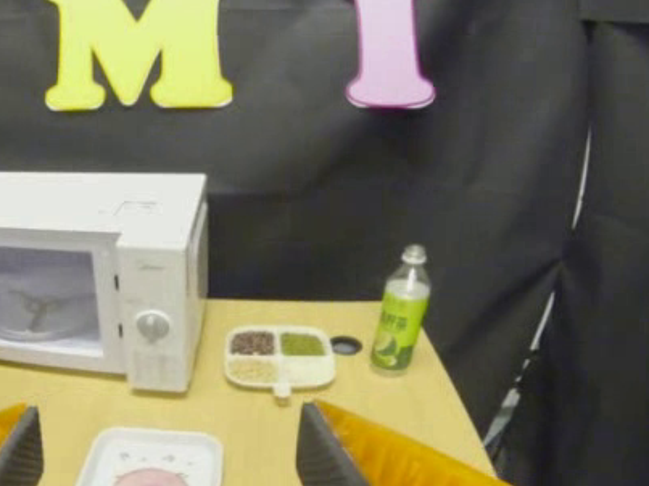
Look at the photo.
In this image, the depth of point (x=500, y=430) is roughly 52.4 in.
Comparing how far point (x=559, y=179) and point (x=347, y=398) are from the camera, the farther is point (x=559, y=179).
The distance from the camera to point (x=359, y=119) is 36.1 in.
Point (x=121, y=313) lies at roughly 22.6 in from the camera.
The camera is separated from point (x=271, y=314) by 35.3 in.
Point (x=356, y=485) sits 4.2 in from the camera.
